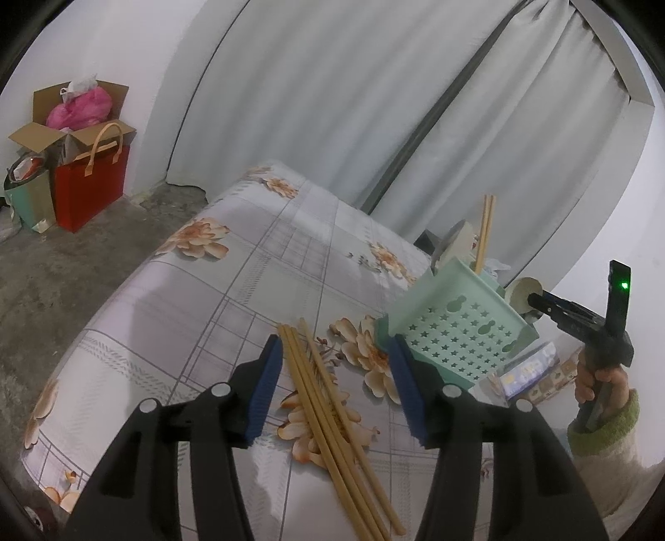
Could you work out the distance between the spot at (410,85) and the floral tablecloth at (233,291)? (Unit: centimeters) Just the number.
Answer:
104.2
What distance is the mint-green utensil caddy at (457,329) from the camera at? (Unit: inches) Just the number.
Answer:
10.4
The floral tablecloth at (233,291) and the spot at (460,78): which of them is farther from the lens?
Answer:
spot at (460,78)
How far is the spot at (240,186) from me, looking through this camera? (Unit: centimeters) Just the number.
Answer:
40.8
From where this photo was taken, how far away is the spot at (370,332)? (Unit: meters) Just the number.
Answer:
0.311
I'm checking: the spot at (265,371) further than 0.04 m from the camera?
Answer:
yes
